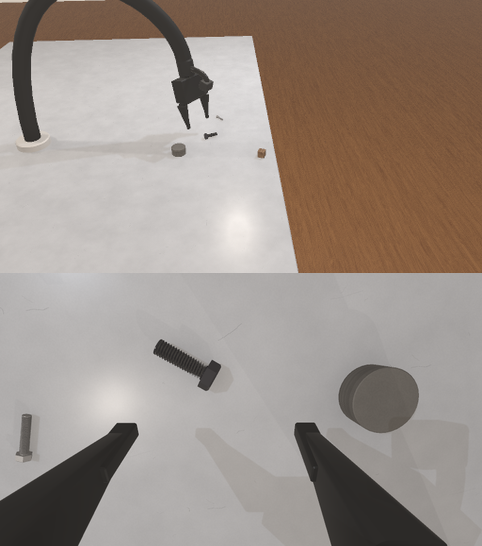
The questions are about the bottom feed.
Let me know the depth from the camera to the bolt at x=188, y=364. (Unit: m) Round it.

0.15 metres

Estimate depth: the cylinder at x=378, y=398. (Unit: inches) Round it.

6 inches

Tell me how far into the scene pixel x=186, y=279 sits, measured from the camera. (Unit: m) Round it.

0.15 metres

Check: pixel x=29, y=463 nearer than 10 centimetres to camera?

no

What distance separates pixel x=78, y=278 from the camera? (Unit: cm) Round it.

15 centimetres

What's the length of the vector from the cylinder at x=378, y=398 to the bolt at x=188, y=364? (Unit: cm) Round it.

11 centimetres

